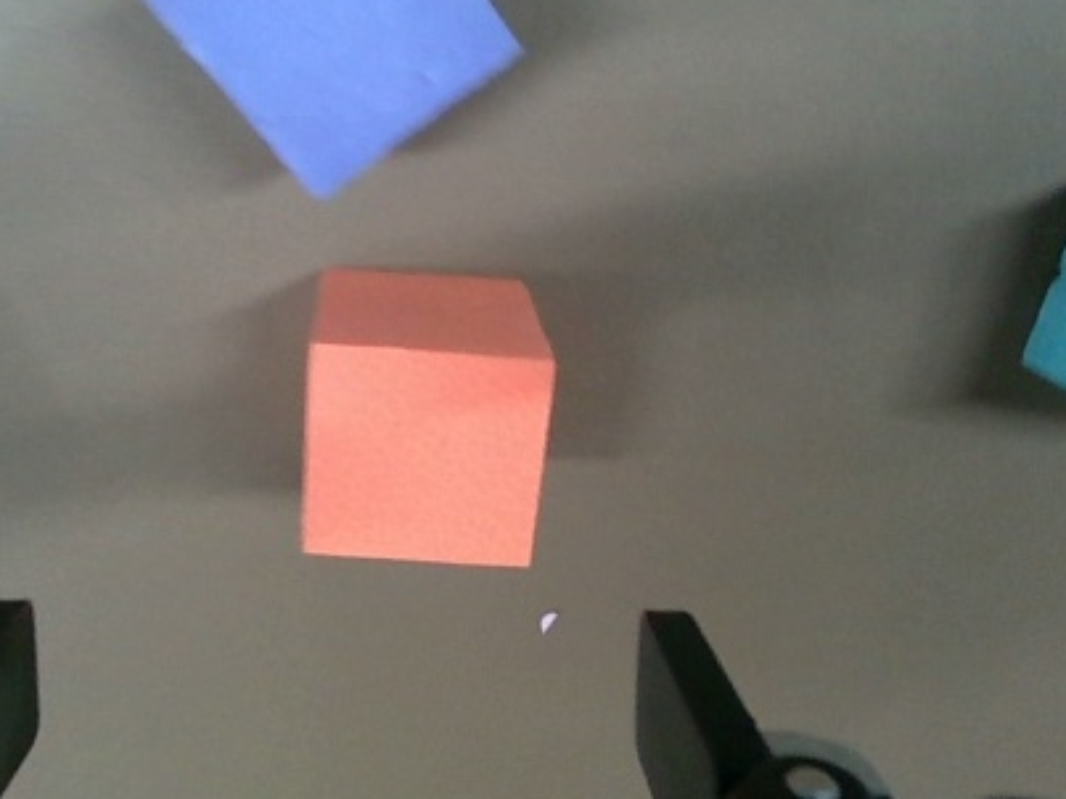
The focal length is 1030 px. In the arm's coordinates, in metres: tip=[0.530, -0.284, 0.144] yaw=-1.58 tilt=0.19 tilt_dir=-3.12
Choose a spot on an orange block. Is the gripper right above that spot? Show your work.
Orange block: at (427, 416)
Spot straight below the gripper: (357, 424)
Gap right in the picture ≈ 0.017 m
Gap up in the picture ≈ 0.002 m
Picture right, in the arm's axes = (cos(yaw), sin(yaw)) = (cos(-1.58), sin(-1.58)) = (-0.009, -1.000)
Picture up, in the arm's axes = (-sin(yaw), cos(yaw)) = (1.000, -0.009)
Move = gap right × picture right + gap up × picture up = 0.017 × (-0.009, -1.000) + 0.002 × (1.000, -0.009) = (0.002, -0.017) m
New position = tip + move = (0.530, -0.284) + (0.002, -0.017) = (0.532, -0.301) m
Distance to move = √(0.002² + (-0.017)²) = 0.017 m
Lined up (within 0.02 m)? 0.017 < 0.02, so yes
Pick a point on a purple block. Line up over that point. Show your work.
Purple block: at (334, 6)
Spot straight below the gripper: (357, 424)
Gap right in the picture ≈ -0.002 m
Gap up in the picture ≈ 0.100 m
Picture right, in the arm's axes = (cos(yaw), sin(yaw)) = (cos(-1.58), sin(-1.58)) = (-0.009, -1.000)
Picture up, in the arm's axes = (-sin(yaw), cos(yaw)) = (1.000, -0.009)
Move = gap right × picture right + gap up × picture up = -0.002 × (-0.009, -1.000) + 0.100 × (1.000, -0.009) = (0.100, 0.001) m
New position = tip + move = (0.530, -0.284) + (0.100, 0.001) = (0.630, -0.283) m
Distance to move = √(0.100² + 0.001²) = 0.100 m
Lined up to begin with (within 0.02 m)? 0.100 ≥ 0.02, so no
